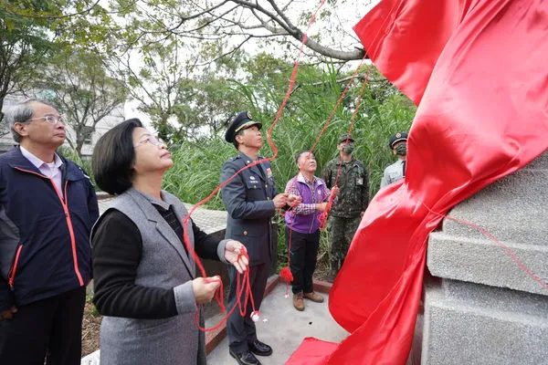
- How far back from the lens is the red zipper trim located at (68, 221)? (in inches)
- Roughly 78.7 inches
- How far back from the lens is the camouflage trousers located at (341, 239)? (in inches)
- Roughly 139.2 inches
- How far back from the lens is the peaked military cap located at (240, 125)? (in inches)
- Roughly 99.4 inches
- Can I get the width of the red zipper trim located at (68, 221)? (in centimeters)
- Roughly 1.6 centimeters
